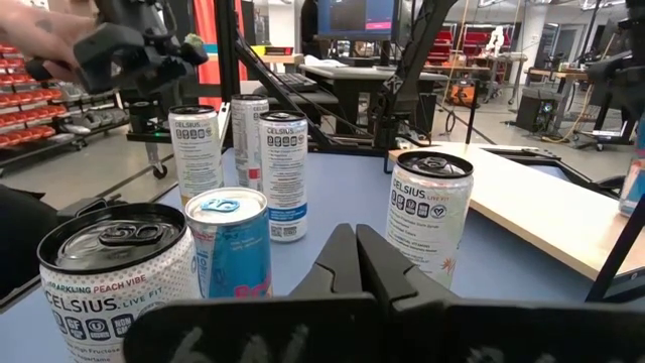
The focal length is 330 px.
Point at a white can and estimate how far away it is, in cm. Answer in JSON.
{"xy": [283, 124], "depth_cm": 35.8}
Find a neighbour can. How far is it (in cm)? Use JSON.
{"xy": [194, 119], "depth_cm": 39.8}
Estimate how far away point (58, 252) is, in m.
0.13
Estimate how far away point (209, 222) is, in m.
0.19
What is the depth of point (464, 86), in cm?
430.3
